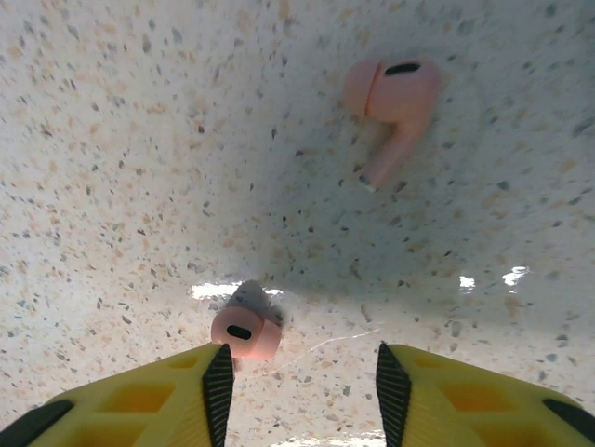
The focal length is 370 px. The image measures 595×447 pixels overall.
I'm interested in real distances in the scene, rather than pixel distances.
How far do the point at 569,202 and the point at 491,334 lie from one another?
0.042m

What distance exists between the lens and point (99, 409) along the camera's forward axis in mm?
61

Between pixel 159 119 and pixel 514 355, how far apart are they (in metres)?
0.125

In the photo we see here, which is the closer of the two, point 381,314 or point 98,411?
point 98,411

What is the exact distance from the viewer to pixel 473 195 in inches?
3.75

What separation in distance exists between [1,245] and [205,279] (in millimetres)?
81

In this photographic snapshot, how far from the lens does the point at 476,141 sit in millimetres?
92

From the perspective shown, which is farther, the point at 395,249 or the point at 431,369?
the point at 395,249

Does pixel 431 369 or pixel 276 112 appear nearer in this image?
pixel 431 369

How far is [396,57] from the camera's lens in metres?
0.090

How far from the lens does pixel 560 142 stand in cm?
8.8

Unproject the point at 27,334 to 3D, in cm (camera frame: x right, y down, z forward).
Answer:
(-10.8, 4.3, 14.4)

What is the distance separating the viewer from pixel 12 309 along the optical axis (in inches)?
5.57

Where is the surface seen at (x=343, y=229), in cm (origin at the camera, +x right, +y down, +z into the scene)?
(1.3, 0.1, 10.5)

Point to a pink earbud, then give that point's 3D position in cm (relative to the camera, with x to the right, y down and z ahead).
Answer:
(245, 329), at (-1.6, 3.2, 11.3)

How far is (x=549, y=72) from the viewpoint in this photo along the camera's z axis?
0.084 m

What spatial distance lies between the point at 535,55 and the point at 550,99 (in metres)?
0.011

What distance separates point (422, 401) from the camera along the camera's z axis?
0.063 metres
